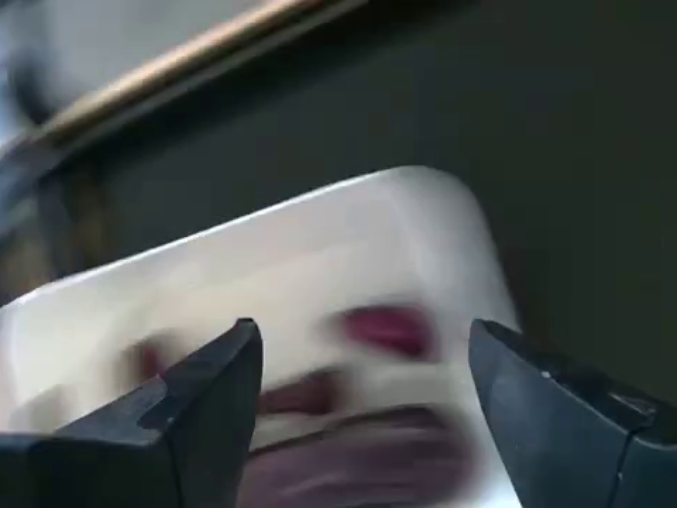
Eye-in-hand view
The range from the camera to the surface at (305, 154) is 26.0 centimetres.
The surface at (422, 265) is at a depth of 23.6 centimetres.
The real-world distance between the surface at (422, 265) and the surface at (120, 162) is approximately 19.8 centimetres.
Of the surface at (120, 162) and the surface at (494, 483), the camera is farther from the surface at (120, 162).
The camera depth at the surface at (37, 284) is 28.3 centimetres.
The segment joining the surface at (533, 277) and the surface at (494, 483) has a length of 10.1 centimetres.
